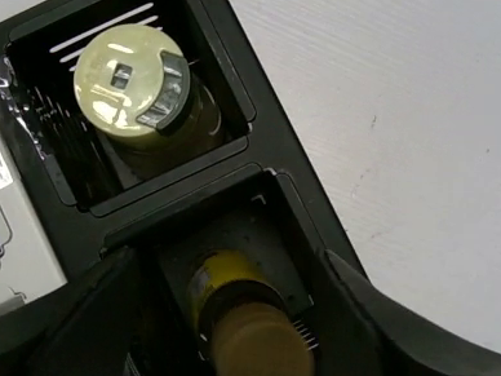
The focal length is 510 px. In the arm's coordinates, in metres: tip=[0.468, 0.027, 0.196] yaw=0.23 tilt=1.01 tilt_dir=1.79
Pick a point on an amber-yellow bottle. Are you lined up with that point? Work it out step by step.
Amber-yellow bottle: pixel (247, 332)
Going straight down, the gripper lands at: (231, 264)
Offset right in the image ~ 0.006 m
Offset up in the image ~ -0.021 m
Image right, in the arm's axes = (cos(yaw), sin(yaw)) = (cos(0.23), sin(0.23)) = (0.974, 0.228)
Image up, in the arm's axes = (-sin(yaw), cos(yaw)) = (-0.228, 0.974)
Move = offset right * image right + offset up * image up = 0.006 * (0.974, 0.228) + (-0.021) * (-0.228, 0.974) = (0.011, -0.019) m
New position = tip + move = (0.468, 0.027) + (0.011, -0.019) = (0.479, 0.008) m
Length of the move = sqrt(0.011**2 + (-0.019)**2) = 0.022 m
Lined up (within 0.02 m)? 0.022 >= 0.02, so no
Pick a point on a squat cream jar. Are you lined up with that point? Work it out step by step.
Squat cream jar: pixel (133, 84)
Going straight down, the gripper lands at: (231, 264)
Offset right in the image ~ -0.039 m
Offset up in the image ~ 0.071 m
Image right, in the arm's axes = (cos(yaw), sin(yaw)) = (cos(0.23), sin(0.23)) = (0.974, 0.228)
Image up, in the arm's axes = (-sin(yaw), cos(yaw)) = (-0.228, 0.974)
Move = offset right * image right + offset up * image up = -0.039 * (0.974, 0.228) + 0.071 * (-0.228, 0.974) = (-0.054, 0.060) m
New position = tip + move = (0.468, 0.027) + (-0.054, 0.060) = (0.414, 0.087) m
Length of the move = sqrt((-0.054)**2 + 0.060**2) = 0.081 m
Lined up (within 0.02 m)? 0.081 >= 0.02, so no
